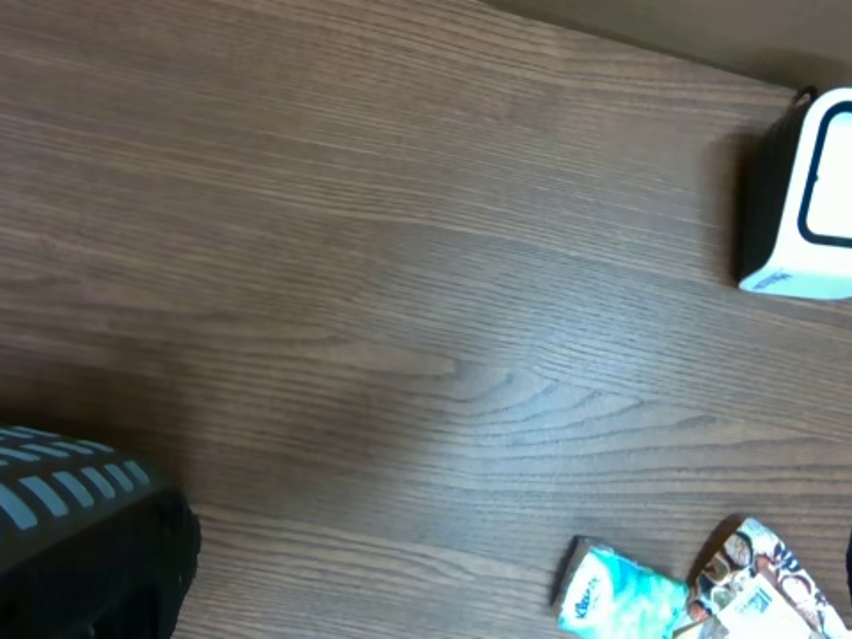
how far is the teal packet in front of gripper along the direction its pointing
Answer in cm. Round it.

18 cm

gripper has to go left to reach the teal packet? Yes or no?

no

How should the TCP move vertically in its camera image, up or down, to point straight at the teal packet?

down

